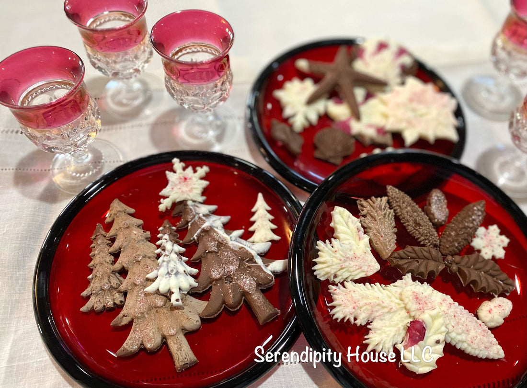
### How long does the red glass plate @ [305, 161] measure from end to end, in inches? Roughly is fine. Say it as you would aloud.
Eight inches.

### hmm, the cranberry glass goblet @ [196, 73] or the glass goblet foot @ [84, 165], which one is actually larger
The cranberry glass goblet.

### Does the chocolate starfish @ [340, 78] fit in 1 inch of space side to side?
No.

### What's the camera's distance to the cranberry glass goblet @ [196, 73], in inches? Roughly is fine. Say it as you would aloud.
Seventeen inches.

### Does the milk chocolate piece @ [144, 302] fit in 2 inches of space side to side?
No.

